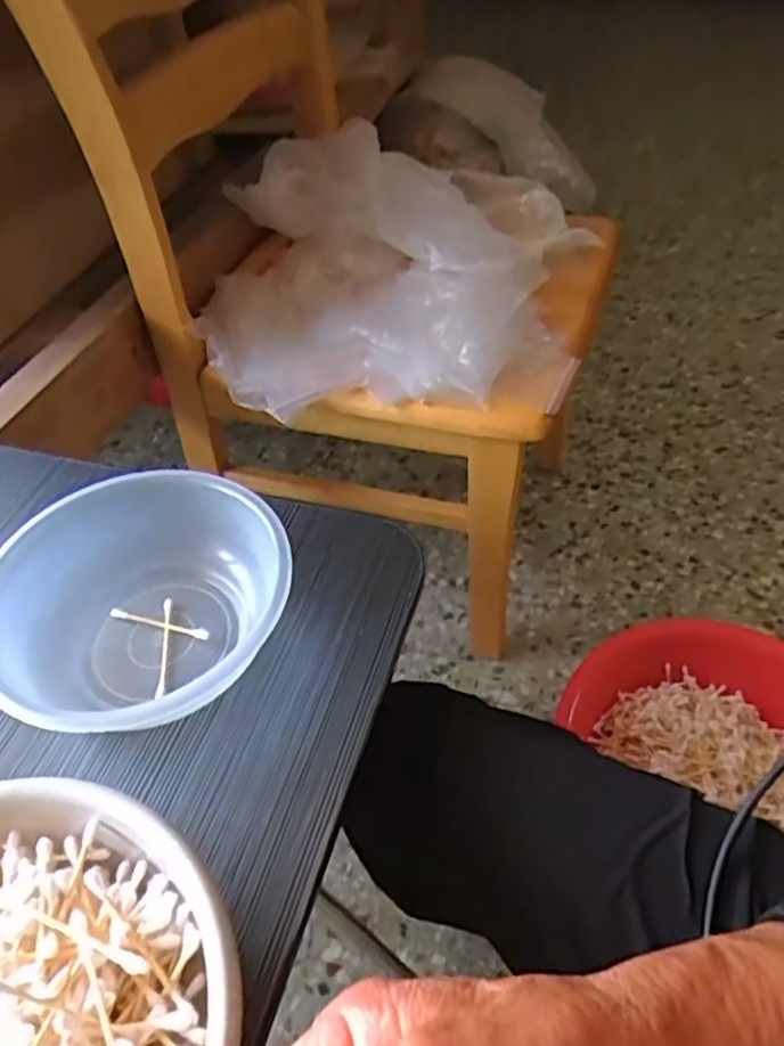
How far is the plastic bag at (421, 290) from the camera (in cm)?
76.0
